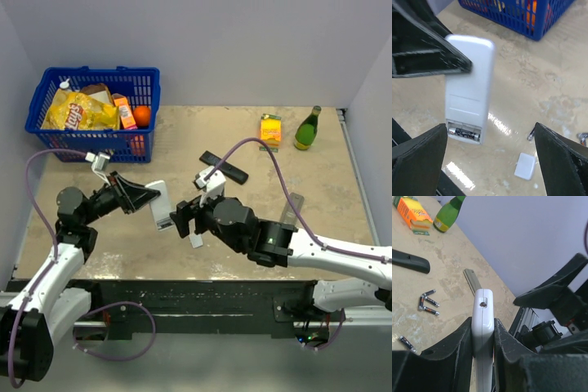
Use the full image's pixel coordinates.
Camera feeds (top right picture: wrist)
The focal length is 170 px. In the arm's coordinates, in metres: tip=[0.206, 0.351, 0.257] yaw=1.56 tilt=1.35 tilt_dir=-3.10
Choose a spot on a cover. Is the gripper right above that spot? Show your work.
Cover: pixel (526, 166)
Going straight down, the gripper lands at: (515, 165)
Offset right in the image ≈ 0.022 m
Offset up in the image ≈ -0.002 m
Image right, in the arm's axes = (cos(yaw), sin(yaw)) = (cos(1.56), sin(1.56)) = (0.011, 1.000)
Image up, in the arm's axes = (-sin(yaw), cos(yaw)) = (-1.000, 0.011)
Move = offset right * image right + offset up * image up = 0.022 * (0.011, 1.000) + (-0.002) * (-1.000, 0.011) = (0.002, 0.022) m
Goal = tip + move = (0.206, 0.351) + (0.002, 0.022) = (0.208, 0.373) m
Distance to move = sqrt(0.002^2 + 0.022^2) = 0.022 m
Lined up (within 0.02 m)? 0.022 >= 0.02, so no
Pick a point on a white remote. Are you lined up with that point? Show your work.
White remote: pixel (468, 86)
Going straight down, the gripper lands at: (515, 165)
Offset right in the image ≈ -0.027 m
Offset up in the image ≈ 0.052 m
Image right, in the arm's axes = (cos(yaw), sin(yaw)) = (cos(1.56), sin(1.56)) = (0.011, 1.000)
Image up, in the arm's axes = (-sin(yaw), cos(yaw)) = (-1.000, 0.011)
Move = offset right * image right + offset up * image up = -0.027 * (0.011, 1.000) + 0.052 * (-1.000, 0.011) = (-0.052, -0.026) m
Goal = tip + move = (0.206, 0.351) + (-0.052, -0.026) = (0.154, 0.325) m
Distance to move = sqrt((-0.052)^2 + (-0.026)^2) = 0.058 m
Lined up (within 0.02 m)? 0.058 >= 0.02, so no
